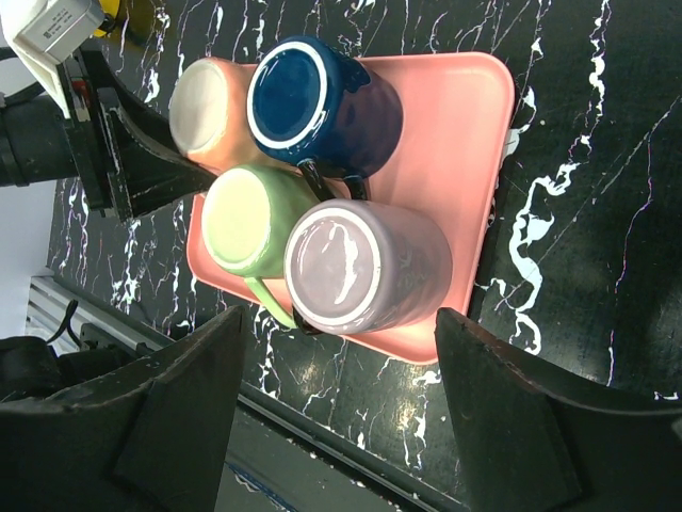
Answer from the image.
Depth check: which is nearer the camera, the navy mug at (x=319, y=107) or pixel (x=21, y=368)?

The navy mug at (x=319, y=107).

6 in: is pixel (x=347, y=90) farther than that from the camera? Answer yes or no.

Yes.

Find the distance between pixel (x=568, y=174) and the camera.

0.258 m.

